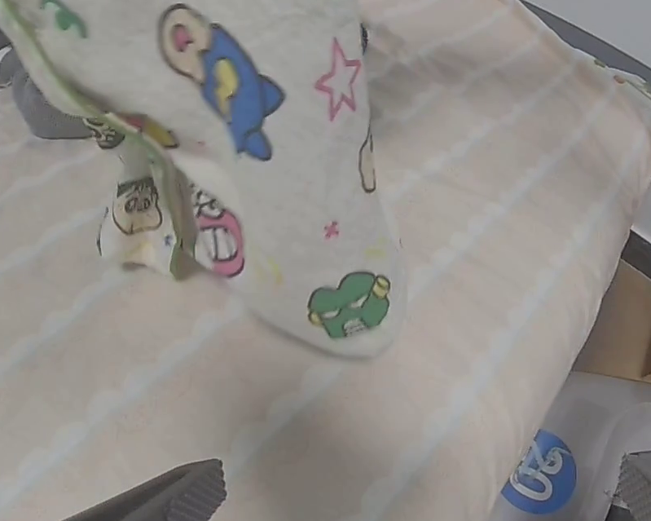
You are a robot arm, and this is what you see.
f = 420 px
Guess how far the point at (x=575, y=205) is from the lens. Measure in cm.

approximately 38.2 cm

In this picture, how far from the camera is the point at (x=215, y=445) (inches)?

approximately 9.4 in

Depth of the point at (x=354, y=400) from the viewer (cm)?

approximately 25.8 cm

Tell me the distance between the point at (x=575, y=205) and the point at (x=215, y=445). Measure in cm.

approximately 39.0 cm

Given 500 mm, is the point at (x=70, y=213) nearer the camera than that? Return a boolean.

true

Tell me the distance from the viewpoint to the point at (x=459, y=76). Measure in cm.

approximately 49.3 cm

